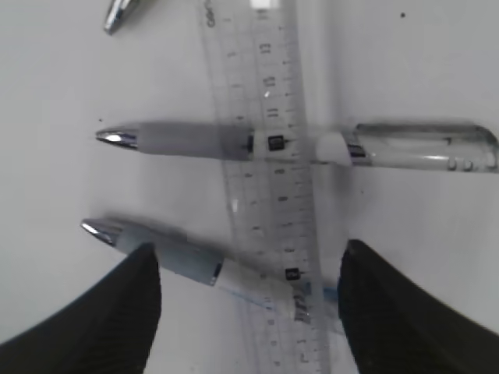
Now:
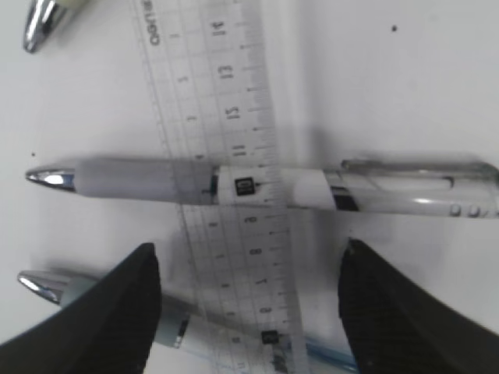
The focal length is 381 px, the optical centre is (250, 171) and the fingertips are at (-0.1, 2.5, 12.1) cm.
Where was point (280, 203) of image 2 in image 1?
[304, 157]
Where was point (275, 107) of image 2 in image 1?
[303, 76]
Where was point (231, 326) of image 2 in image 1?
[260, 265]
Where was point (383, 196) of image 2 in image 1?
[391, 153]
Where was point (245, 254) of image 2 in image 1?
[274, 201]
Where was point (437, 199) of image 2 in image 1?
[436, 156]
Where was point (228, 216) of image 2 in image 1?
[261, 168]
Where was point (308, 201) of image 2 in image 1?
[328, 157]
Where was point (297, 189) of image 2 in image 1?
[319, 147]
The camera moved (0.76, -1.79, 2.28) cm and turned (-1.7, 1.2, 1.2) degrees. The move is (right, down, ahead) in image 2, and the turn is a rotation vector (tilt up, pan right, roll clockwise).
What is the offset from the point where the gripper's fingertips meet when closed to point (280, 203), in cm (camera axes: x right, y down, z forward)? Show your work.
Same point in image 1: (304, 157)
Lens distortion: small
Without the rotation = (304, 157) rotated by (1.7, -1.2, -1.2) degrees = (296, 145)
Disparity in y = 145 - 203 = -58 px
Pixels from centre = 145 - 171 = -26 px
Depth = (focal length * move down - pixels from centre * move ahead) / disparity = (381 * (-1.79) - (-26) * 2.28) / (-58) = (-681.99 - (-59.28)) / (-58) = -622.71 / (-58) = 10.7 cm
Right of the camera = (x - centre x) * depth / focal length = (280 - 250) * 10.7 / 381 = 0.8 cm
Down from the camera = (y - centre y) * depth / focal length = (203 - 171) * 10.7 / 381 = 0.9 cm
From the fingertips = (right, down, depth) - fingertips = (0.8, 0.9, 10.7) - (-0.1, 2.5, 12.1) = (0.9, -1.6, -1.4) cm
Between the fingers? no
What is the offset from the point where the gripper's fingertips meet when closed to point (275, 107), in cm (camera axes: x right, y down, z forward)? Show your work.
Same point in image 1: (303, 76)
Lens distortion: small
Without the rotation = (303, 76) rotated by (1.7, -1.2, -1.2) degrees = (293, 63)
Disparity in y = 63 - 107 = -44 px
Pixels from centre = 63 - 171 = -108 px
Depth = (focal length * move down - pixels from centre * move ahead) / disparity = (381 * (-1.79) - (-108) * 2.28) / (-44) = (-681.99 - (-246.24)) / (-44) = -435.75 / (-44) = 9.9 cm
Right of the camera = (x - centre x) * depth / focal length = (275 - 250) * 9.9 / 381 = 0.6 cm
Down from the camera = (y - centre y) * depth / focal length = (107 - 171) * 9.9 / 381 = -1.7 cm
From the fingertips = (right, down, depth) - fingertips = (0.6, -1.7, 9.9) - (-0.1, 2.5, 12.1) = (0.7, -4.2, -2.2) cm
Between the fingers? no
